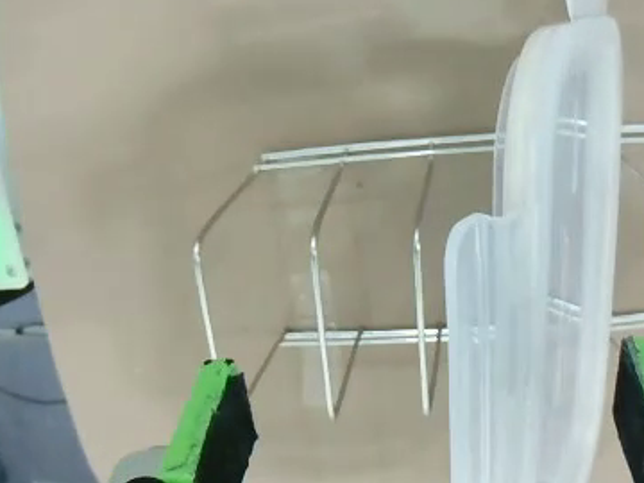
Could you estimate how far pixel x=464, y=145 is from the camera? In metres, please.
0.273 metres

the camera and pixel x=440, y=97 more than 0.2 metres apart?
yes

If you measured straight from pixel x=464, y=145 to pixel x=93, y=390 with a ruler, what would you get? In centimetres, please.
24.4 centimetres

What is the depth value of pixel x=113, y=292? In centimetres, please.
32.8 centimetres

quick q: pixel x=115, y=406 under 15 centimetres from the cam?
no

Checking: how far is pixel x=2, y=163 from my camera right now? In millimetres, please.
473 millimetres

